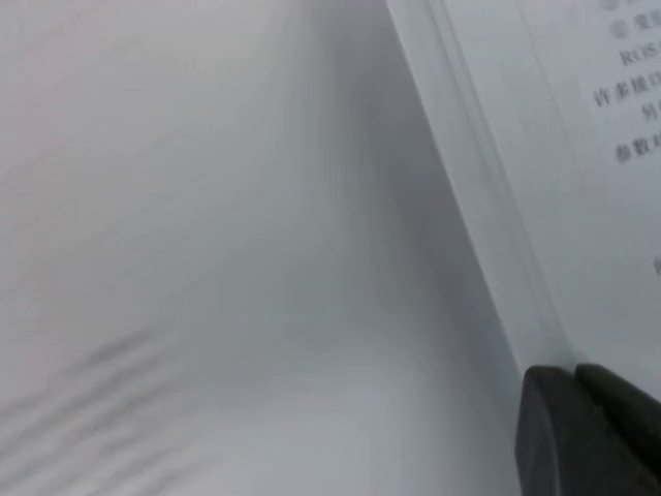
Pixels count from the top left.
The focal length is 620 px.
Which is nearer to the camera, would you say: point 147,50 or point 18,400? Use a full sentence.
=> Of point 147,50 and point 18,400, the one in front from the camera's view is point 18,400.
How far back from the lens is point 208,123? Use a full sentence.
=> Looking through the camera, point 208,123 is about 199mm away.
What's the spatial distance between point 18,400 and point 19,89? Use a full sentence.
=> The 3D distance between point 18,400 and point 19,89 comes to 86mm.
